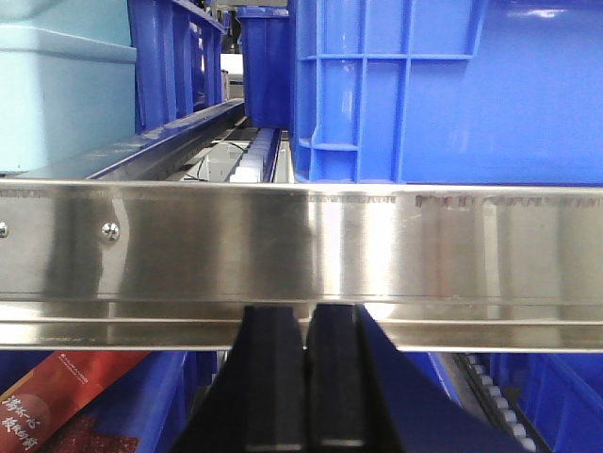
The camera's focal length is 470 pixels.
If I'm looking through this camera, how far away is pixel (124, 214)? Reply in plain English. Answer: Its depth is about 24.1 cm.
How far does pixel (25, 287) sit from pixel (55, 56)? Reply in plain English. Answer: ~18.0 cm
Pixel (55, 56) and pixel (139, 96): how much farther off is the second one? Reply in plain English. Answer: Depth difference is 20.0 cm.
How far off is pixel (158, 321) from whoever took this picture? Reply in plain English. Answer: 25.7 cm, roughly.
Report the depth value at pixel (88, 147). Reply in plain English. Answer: I'd say 40.9 cm.
